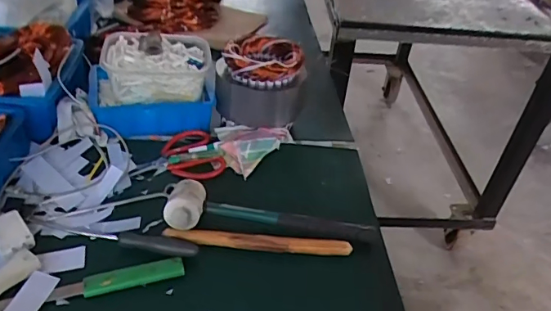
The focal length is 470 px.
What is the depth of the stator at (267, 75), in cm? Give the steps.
Edge pixels: (261, 35), (261, 127)
True span ~ 15.3 cm
Apparent span = 127 - 35 = 92 px
Distance from the camera = focal length * true span / apparent span = 470 * 15.3 / 92 = 78.2 cm
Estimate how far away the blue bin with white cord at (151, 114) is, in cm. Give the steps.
Edge pixels: (88, 101), (214, 100)
True span ~ 20.9 cm
Apparent span = sqrt((214 - 88)**2 + (101 - 100)**2) = 126 px
Distance from the camera = focal length * true span / apparent span = 470 * 20.9 / 126 = 78.0 cm
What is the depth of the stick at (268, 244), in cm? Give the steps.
Edge pixels: (164, 235), (353, 250)
True span ~ 25.1 cm
Apparent span = sqrt((353 - 164)**2 + (250 - 235)**2) = 190 px
Distance from the camera = focal length * true span / apparent span = 470 * 25.1 / 190 = 62.1 cm
